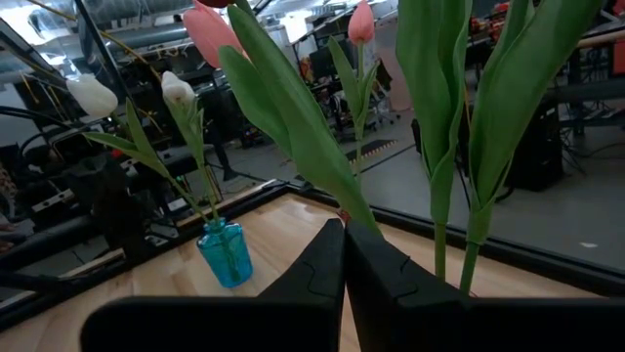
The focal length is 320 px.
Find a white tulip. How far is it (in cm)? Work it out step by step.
Position in the image: (96, 99)
Opposite edges: (80, 105), (101, 84)
Span in the image = sqrt((101 - 80)^2 + (105 - 84)^2) = 30 px
Real span: about 3.2 cm
Distance = focal length * real span / span in the image = 320 * 3.2 / 30 = 34.1 cm
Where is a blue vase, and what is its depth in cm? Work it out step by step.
Position in the image: (222, 245)
Opposite edges: (210, 222), (247, 280)
Span in the image = sqrt((247 - 210)^2 + (280 - 222)^2) = 69 px
Real span: about 10.4 cm
Distance = focal length * real span / span in the image = 320 * 10.4 / 69 = 48.2 cm
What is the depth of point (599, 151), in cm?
226.2
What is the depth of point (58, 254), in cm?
91.7
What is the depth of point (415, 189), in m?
2.649
